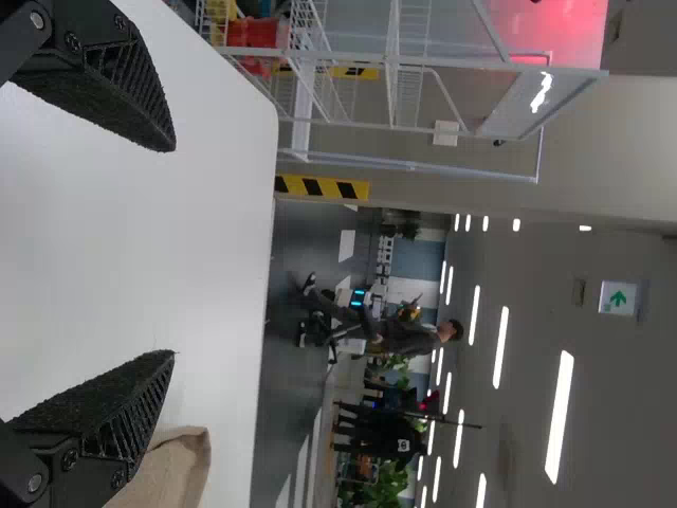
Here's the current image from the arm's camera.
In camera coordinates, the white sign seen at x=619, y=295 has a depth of 2.86 m.
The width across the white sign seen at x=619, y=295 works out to 0.25 m.
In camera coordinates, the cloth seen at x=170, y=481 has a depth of 0.38 m.
